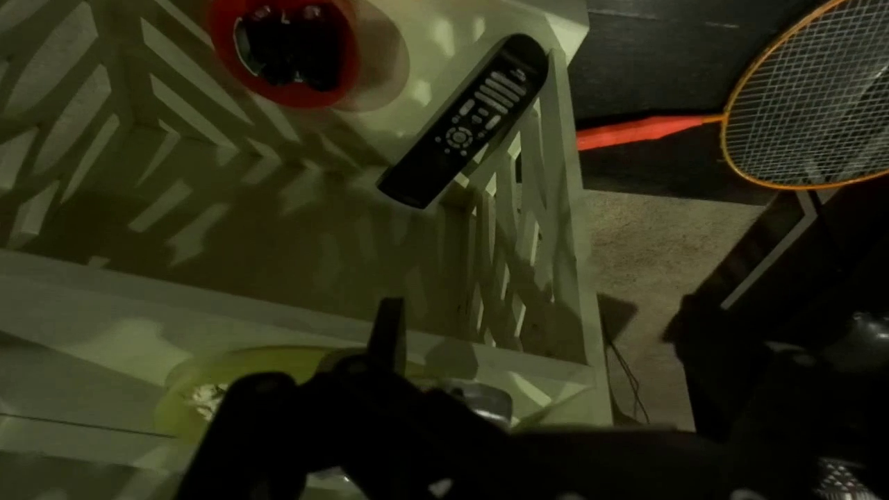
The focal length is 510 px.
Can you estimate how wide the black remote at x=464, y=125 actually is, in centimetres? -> roughly 5.3 cm
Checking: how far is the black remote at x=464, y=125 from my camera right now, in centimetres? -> Approximately 48.9 cm.
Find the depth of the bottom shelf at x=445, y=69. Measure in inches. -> 18.5 in or so.
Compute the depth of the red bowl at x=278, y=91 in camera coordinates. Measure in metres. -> About 0.444 m.
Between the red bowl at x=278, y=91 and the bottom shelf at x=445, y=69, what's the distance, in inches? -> Somewhere around 5.9 in.
